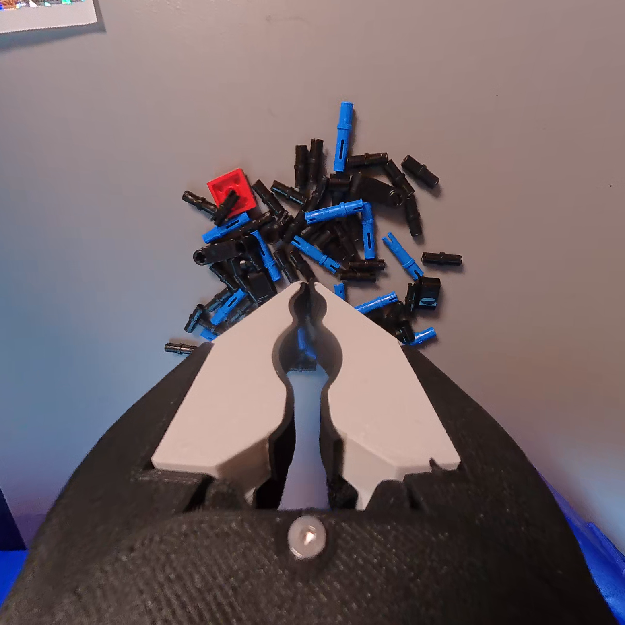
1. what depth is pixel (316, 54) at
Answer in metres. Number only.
0.120
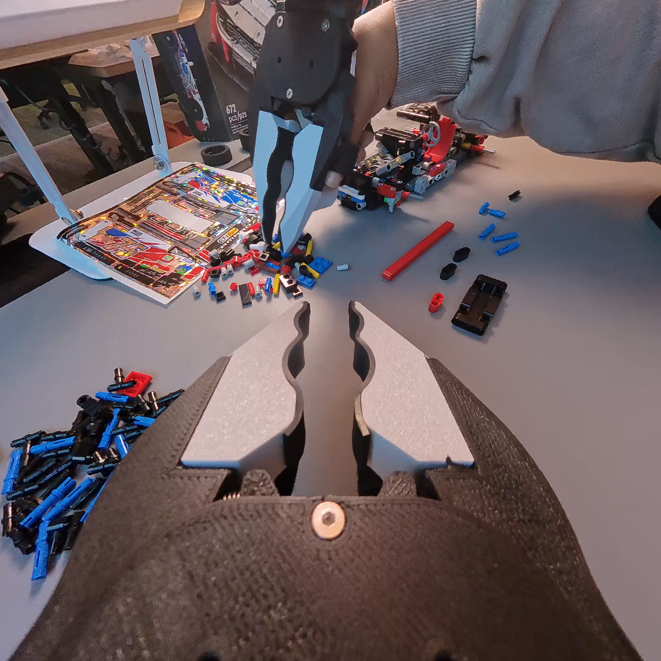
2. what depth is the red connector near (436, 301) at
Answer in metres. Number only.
0.214
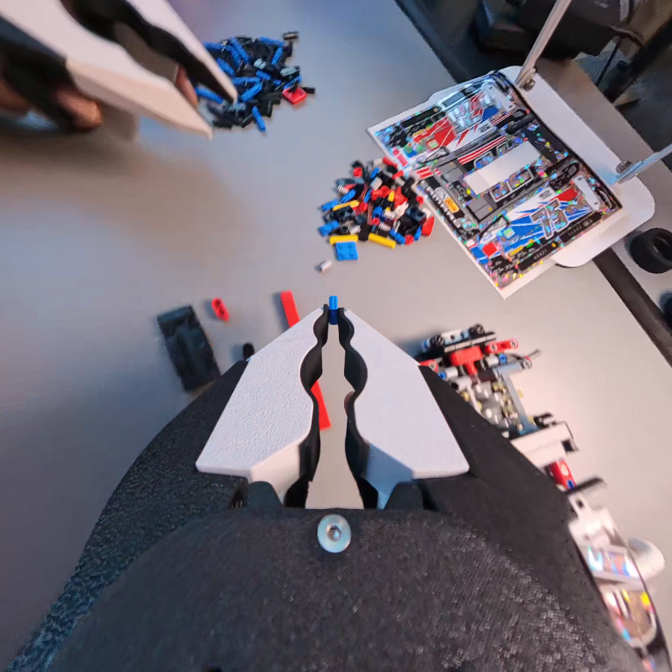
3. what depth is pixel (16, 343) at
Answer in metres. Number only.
0.180
